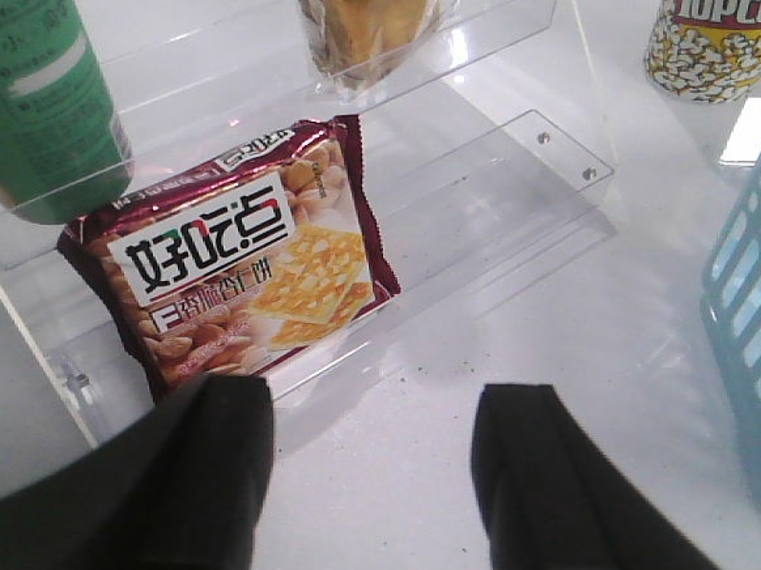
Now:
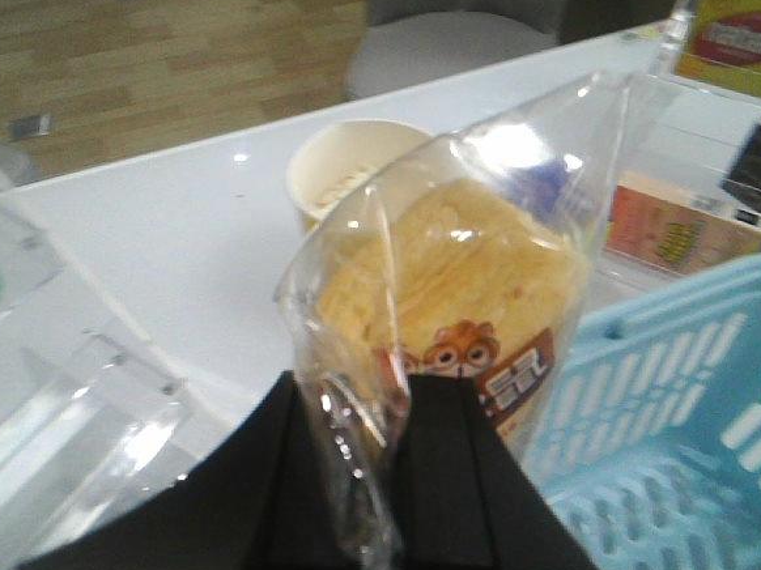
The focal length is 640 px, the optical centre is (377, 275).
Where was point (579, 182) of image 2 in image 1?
out of view
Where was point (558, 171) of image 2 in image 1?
out of view
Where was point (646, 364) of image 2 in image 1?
out of view
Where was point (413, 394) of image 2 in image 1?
on the gripper
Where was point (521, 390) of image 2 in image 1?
moved
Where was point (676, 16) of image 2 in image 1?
out of view
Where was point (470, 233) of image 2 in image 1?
out of view
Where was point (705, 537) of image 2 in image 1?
out of view
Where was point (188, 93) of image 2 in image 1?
out of view
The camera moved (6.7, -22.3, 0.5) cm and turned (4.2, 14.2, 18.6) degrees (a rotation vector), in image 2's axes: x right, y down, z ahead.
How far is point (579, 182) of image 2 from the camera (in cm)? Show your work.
Match in image 1: out of view, so can't triangulate
Depth by eye: about 17.7 cm
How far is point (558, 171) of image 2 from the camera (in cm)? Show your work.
Match in image 1: out of view, so can't triangulate
Depth by eye: about 17.8 cm
